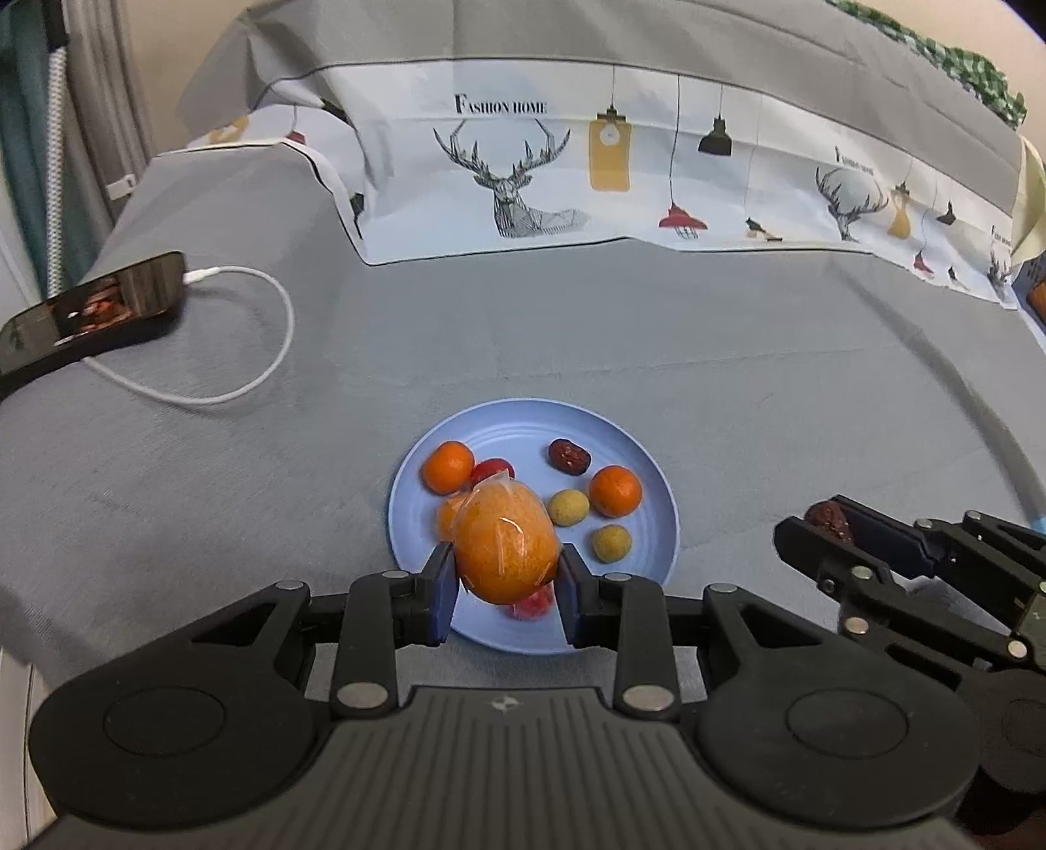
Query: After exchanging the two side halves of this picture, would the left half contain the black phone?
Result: no
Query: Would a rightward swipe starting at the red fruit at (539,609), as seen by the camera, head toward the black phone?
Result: no
